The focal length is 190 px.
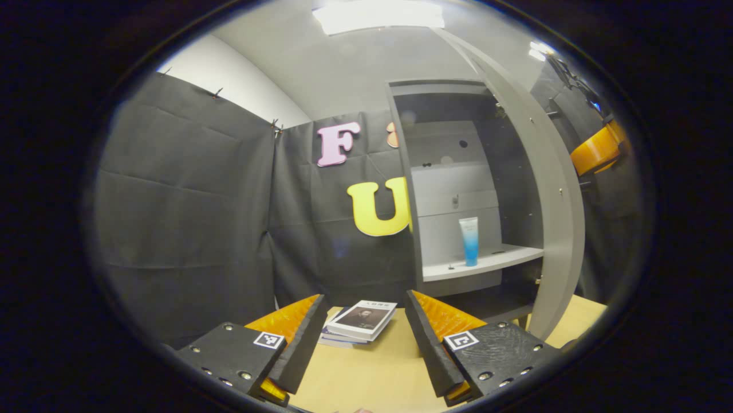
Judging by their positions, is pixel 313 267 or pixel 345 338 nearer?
pixel 345 338

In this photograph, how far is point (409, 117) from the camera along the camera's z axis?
0.695 meters

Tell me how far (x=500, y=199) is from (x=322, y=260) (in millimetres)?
971

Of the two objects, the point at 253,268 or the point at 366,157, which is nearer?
the point at 253,268

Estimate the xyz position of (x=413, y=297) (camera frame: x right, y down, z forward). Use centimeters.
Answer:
(3.9, 8.0, 12.5)

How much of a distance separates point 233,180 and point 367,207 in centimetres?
79.1

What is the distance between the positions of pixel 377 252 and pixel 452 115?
86.0 centimetres

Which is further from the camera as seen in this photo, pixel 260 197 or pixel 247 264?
pixel 260 197

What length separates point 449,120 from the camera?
70.0cm

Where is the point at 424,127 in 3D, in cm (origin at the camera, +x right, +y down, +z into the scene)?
(28.2, -43.6, 75.5)

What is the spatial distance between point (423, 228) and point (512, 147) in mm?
487

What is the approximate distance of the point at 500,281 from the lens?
0.564 m

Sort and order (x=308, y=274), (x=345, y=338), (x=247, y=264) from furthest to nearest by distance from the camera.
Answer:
(x=308, y=274) > (x=247, y=264) > (x=345, y=338)

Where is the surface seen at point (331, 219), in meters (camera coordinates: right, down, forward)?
(-0.193, 0.075, 1.032)

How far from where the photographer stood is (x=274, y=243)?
1.042 m

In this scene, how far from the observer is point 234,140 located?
0.838 meters

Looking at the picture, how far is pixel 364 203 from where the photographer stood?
3.305 feet

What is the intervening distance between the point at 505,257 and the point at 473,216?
28.9cm

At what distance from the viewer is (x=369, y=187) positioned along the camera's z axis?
3.344 feet

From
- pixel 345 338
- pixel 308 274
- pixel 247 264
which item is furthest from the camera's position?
pixel 308 274

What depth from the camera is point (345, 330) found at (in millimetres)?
488

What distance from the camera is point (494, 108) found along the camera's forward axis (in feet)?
1.443

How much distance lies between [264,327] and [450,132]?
3.046ft
